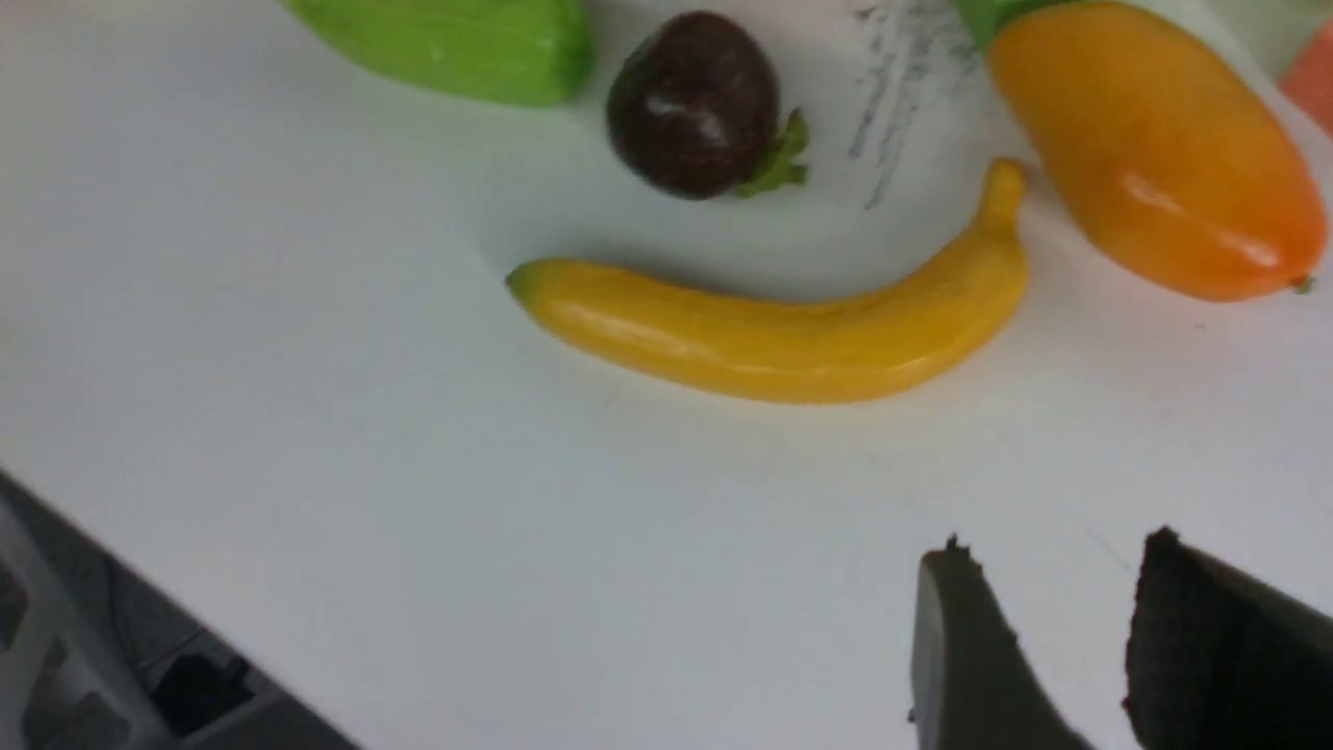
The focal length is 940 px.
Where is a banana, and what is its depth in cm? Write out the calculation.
Pixel: (781, 333)
Edges: (594, 354), (1027, 261)
Size in the image = √((1027 − 594)² + (354 − 261)²) = 443 px
Physical size ≈ 15.0 cm
Distance = focal length × physical size / size in the image = 940 × 15.0 / 443 = 31.8 cm
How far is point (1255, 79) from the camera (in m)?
0.346
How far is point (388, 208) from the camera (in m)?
0.387
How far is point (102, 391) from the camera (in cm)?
38.5
